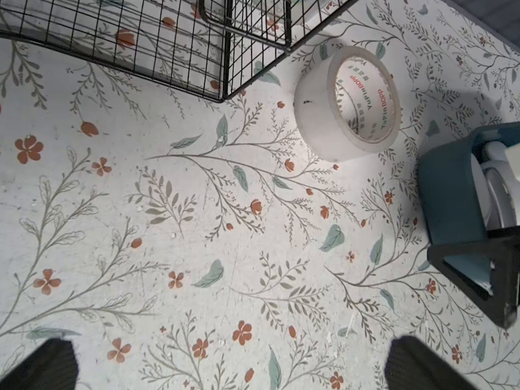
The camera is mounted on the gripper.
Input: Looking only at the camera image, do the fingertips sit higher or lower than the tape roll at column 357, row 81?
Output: lower
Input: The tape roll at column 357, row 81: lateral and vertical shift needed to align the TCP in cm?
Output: right: 13.6, up: 0.3
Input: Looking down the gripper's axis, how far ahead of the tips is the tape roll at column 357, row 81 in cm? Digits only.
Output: 28.1
